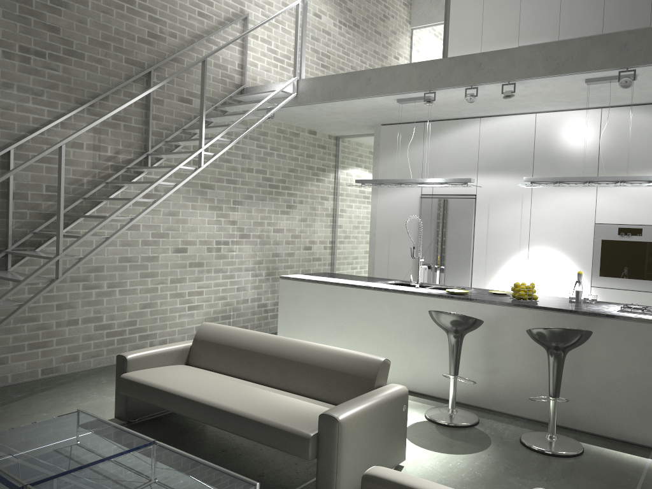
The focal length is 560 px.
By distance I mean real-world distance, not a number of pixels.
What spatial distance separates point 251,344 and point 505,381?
2.24 meters

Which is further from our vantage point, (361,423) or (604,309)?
(604,309)

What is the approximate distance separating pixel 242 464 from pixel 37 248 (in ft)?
9.72

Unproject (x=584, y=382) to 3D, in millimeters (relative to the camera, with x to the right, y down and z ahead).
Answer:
(2071, 1106, 4530)

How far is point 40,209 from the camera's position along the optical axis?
17.3ft

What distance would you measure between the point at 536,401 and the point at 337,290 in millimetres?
2201

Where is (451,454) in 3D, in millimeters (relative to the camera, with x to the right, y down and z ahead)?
(884, 1487, 3989)

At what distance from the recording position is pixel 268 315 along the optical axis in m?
7.96

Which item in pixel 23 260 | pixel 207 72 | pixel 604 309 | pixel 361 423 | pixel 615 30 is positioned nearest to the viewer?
pixel 361 423

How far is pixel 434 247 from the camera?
7.31 m

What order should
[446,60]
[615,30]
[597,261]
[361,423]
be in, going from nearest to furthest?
[361,423]
[446,60]
[597,261]
[615,30]

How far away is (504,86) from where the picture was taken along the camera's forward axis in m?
5.49

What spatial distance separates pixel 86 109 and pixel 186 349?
2.67 m

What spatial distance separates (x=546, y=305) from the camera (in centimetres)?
476

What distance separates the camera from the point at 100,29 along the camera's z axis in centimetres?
567

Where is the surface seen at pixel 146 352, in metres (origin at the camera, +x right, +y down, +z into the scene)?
(-1.40, 0.84, 4.40)

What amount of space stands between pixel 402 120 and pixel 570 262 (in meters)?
2.76

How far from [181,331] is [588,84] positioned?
5058 millimetres

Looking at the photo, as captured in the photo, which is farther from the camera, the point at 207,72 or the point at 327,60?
the point at 327,60

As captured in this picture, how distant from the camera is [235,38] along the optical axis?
5.91m

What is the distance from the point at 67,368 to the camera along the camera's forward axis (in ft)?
18.3

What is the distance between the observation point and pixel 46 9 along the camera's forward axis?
5.22 metres

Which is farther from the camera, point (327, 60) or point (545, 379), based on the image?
point (327, 60)
